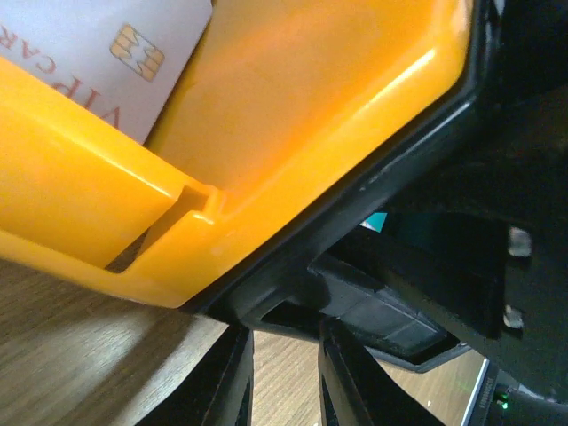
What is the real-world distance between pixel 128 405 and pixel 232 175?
7.0 centimetres

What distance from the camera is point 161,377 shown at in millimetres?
96

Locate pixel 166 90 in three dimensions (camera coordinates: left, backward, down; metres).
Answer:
(0.029, -0.085, -0.031)

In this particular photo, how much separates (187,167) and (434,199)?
0.160 ft

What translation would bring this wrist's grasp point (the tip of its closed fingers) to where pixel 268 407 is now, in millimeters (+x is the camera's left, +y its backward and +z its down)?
(6, -30, 35)

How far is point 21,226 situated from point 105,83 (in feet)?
0.13

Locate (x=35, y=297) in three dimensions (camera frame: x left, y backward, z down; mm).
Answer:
(55, -76, 18)

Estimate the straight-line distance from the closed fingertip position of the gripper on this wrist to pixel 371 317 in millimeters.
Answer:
25

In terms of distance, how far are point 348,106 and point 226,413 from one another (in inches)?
2.34

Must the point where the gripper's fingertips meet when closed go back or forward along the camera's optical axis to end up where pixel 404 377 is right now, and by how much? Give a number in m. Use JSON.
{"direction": "forward", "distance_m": 0.107}

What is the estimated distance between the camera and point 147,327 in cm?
9.4

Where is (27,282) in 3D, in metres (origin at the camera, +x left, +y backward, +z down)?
(0.056, -0.075, 0.014)

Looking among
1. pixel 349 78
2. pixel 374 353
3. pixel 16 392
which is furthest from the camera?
pixel 374 353

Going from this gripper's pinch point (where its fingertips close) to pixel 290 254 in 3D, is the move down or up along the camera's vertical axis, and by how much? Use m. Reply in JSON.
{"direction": "up", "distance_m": 0.027}

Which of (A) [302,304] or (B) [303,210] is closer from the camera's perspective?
(B) [303,210]

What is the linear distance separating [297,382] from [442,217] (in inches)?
3.29

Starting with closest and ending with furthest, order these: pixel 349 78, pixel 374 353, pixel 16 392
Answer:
1. pixel 349 78
2. pixel 16 392
3. pixel 374 353

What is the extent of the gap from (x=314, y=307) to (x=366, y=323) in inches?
0.85

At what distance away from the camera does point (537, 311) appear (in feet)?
0.21

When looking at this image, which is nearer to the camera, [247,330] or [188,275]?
[188,275]

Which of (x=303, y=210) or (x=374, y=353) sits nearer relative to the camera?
(x=303, y=210)

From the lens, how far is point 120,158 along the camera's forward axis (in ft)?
0.16

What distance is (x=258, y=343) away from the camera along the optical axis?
122 millimetres

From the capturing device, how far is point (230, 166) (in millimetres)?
63

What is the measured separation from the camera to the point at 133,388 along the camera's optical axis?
91mm

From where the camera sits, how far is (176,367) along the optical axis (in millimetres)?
100

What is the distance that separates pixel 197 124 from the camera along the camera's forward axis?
7.5 centimetres
